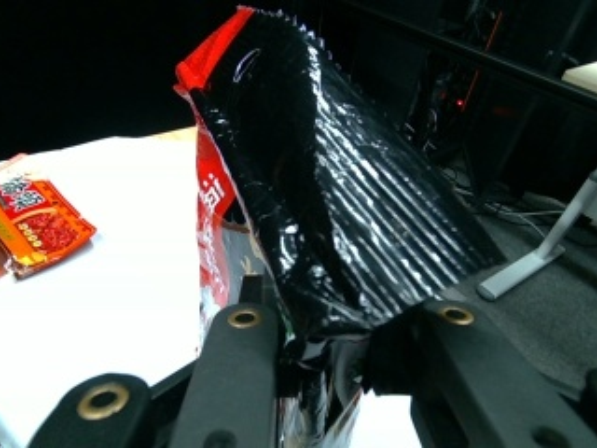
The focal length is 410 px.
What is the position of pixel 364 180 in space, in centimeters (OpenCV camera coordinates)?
(1.2, -0.8, 7.2)

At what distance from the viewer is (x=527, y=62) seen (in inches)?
56.65

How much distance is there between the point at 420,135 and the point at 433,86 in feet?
0.685

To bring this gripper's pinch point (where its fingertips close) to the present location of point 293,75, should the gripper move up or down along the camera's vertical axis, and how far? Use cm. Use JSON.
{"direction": "up", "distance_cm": 3.9}

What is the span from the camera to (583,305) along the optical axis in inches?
57.48

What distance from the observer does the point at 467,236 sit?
6.8cm

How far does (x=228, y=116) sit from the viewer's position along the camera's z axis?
0.315 ft

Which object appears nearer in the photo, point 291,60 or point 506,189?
point 291,60

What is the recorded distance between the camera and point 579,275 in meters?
1.583

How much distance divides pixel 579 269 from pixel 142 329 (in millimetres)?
1764

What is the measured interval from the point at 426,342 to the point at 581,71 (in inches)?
46.82

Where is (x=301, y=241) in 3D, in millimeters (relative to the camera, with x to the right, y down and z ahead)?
(0, 3, 69)

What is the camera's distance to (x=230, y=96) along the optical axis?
0.100 meters

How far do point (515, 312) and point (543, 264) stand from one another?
29.6 cm

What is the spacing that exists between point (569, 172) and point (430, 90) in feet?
2.413

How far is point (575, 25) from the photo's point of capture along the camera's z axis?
121.1 centimetres

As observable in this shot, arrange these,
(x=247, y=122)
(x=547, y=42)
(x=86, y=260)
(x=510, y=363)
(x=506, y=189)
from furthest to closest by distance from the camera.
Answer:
(x=506, y=189), (x=547, y=42), (x=86, y=260), (x=247, y=122), (x=510, y=363)

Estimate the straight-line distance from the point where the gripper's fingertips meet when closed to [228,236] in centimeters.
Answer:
4.1

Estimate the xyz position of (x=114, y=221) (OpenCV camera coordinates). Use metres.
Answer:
(-0.217, -0.003, 0.473)

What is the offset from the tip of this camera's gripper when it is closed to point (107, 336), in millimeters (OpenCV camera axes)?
(-178, 95, 247)

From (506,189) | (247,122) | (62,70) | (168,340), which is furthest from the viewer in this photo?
(506,189)

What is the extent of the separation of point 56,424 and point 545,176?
2186mm

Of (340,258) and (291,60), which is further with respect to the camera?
(291,60)

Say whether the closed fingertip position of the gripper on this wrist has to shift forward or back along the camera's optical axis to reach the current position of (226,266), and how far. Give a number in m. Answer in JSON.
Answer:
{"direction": "forward", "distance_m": 0.037}

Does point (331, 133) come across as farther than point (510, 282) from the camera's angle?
No

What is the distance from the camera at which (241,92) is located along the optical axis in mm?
97

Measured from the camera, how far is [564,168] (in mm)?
1817
